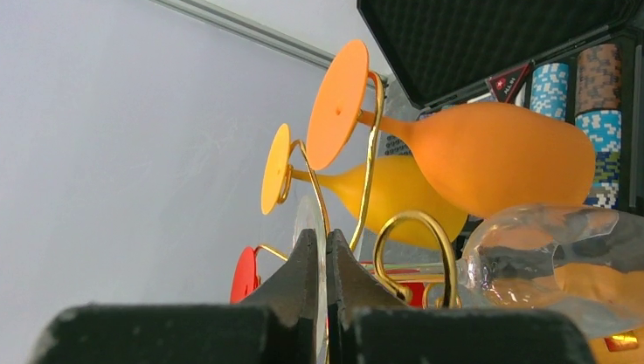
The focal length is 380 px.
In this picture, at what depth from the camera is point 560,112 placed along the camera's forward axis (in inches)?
15.77

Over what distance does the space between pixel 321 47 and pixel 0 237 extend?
69.9 centimetres

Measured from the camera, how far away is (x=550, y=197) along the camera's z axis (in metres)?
0.230

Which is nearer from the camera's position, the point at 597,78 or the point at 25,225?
the point at 597,78

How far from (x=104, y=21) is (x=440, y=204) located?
2.339 feet

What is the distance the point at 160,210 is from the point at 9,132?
27.1cm

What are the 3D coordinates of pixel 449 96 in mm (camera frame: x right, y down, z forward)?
(198, -132, 585)

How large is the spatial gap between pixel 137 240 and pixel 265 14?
0.508m

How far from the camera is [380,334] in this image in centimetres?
3.2

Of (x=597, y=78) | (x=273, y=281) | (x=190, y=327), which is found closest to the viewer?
(x=190, y=327)

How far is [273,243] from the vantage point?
818mm

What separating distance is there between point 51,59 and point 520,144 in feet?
2.515

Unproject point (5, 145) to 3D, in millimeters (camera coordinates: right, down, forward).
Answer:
(-529, -61, 637)

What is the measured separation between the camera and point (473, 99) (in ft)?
1.733

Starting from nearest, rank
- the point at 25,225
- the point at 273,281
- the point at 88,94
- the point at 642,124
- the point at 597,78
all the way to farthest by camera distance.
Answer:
the point at 273,281 < the point at 642,124 < the point at 597,78 < the point at 25,225 < the point at 88,94

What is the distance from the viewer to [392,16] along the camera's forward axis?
0.592 m

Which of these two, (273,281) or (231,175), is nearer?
(273,281)

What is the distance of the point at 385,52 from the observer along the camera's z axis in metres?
0.626

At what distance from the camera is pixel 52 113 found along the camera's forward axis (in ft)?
2.189

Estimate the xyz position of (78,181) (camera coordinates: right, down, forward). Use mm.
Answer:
(-435, -1, 677)

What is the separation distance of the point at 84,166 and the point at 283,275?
0.721 m

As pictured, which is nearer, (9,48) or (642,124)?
(642,124)

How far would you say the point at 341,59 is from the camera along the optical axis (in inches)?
8.75
